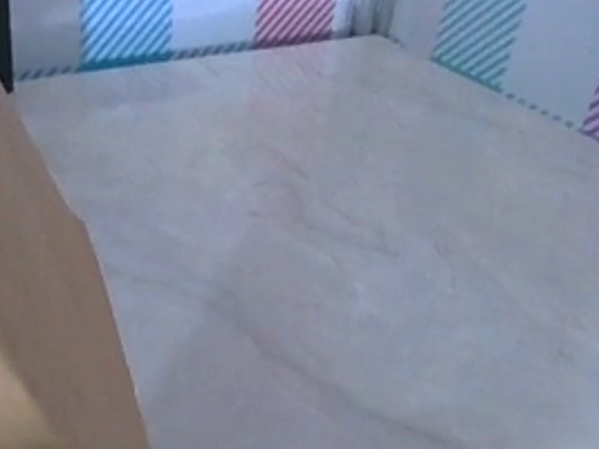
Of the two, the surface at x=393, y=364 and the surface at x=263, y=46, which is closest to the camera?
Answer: the surface at x=393, y=364
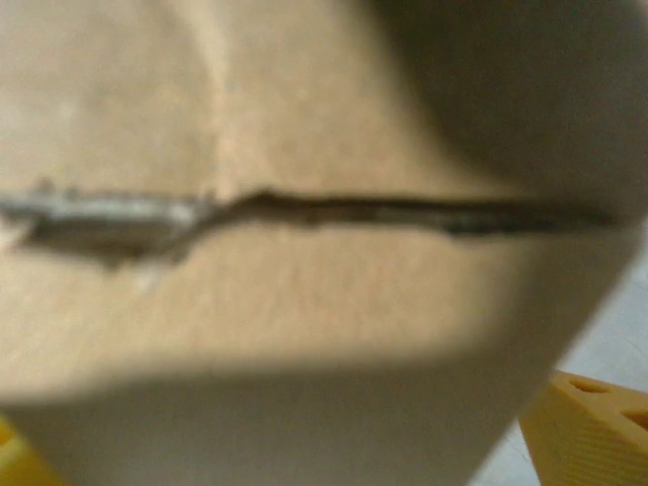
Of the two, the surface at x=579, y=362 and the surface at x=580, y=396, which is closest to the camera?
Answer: the surface at x=580, y=396
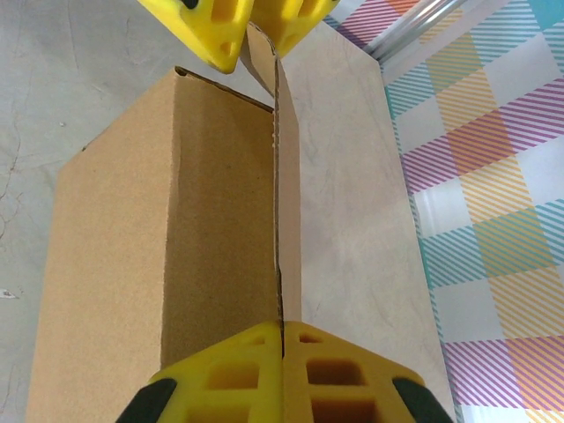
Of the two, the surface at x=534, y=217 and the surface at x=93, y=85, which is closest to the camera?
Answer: the surface at x=93, y=85
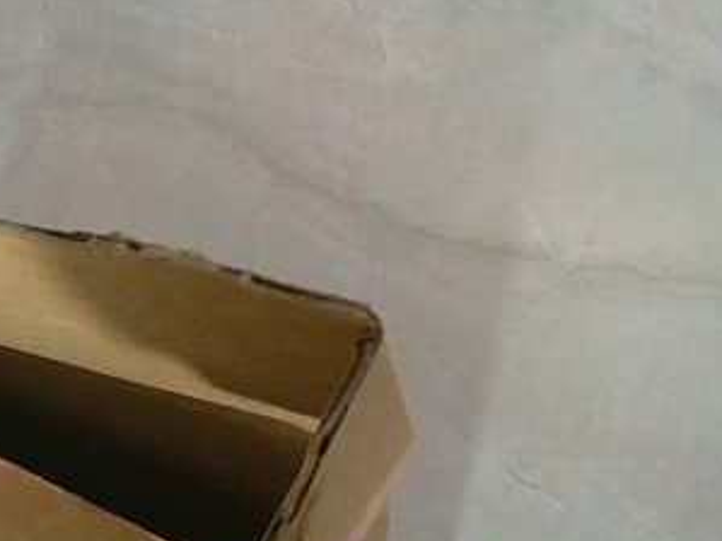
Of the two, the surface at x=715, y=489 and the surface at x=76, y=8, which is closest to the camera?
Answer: the surface at x=715, y=489
